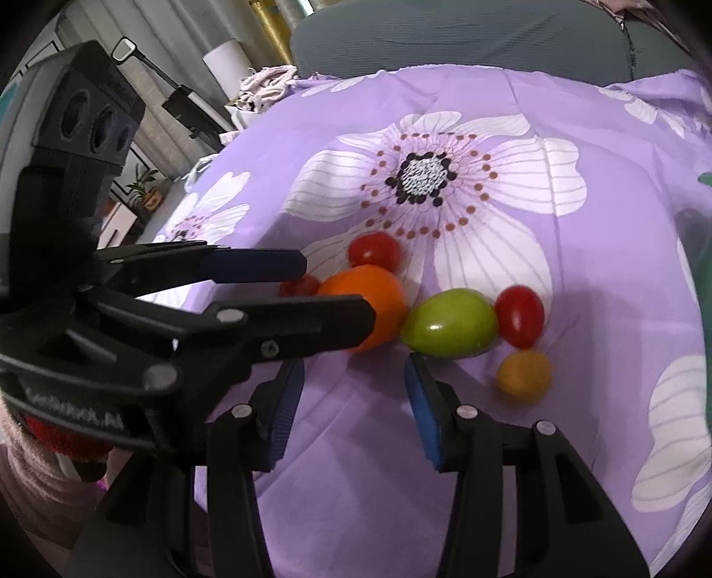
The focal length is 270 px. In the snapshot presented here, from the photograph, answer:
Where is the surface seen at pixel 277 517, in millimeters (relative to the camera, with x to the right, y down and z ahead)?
(-36, 102, 88)

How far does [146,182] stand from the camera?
1.627 metres

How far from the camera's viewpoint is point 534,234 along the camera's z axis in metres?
0.134

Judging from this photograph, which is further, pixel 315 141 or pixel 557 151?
pixel 315 141

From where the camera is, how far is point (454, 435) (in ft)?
0.223

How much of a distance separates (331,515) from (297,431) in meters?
0.049

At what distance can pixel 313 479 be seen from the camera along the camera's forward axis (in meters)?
0.107

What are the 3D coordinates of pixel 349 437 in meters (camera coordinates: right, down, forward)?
(-0.004, 0.071, 0.120)

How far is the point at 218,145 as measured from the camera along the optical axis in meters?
1.118

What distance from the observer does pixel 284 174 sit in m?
0.268

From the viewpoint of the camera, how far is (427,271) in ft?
0.515

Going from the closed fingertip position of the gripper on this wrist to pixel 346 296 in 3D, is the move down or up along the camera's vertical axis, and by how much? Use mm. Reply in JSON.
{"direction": "up", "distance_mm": 35}

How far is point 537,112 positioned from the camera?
7.92 inches

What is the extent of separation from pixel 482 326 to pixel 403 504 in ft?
0.280

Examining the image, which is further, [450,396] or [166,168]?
[166,168]

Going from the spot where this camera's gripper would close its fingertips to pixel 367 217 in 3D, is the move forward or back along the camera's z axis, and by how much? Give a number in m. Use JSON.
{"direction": "forward", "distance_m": 0.061}

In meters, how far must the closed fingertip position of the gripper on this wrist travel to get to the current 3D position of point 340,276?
0.045

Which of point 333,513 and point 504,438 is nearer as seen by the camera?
point 504,438

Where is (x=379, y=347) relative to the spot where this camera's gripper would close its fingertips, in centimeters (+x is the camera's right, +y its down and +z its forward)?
(1.1, -0.7, 1.2)

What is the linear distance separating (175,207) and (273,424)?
1958 mm

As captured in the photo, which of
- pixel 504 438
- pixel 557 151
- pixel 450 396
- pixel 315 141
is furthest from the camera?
pixel 315 141

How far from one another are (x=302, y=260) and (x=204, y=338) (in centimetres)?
10.0

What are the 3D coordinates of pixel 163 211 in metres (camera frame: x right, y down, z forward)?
(-1.404, -0.579, 1.570)

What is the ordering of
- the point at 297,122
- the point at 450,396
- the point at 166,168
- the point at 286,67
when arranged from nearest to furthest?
1. the point at 450,396
2. the point at 297,122
3. the point at 286,67
4. the point at 166,168

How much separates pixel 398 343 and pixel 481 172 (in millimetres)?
127

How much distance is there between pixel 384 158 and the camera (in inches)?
7.65

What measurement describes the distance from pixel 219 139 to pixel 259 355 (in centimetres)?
145.2
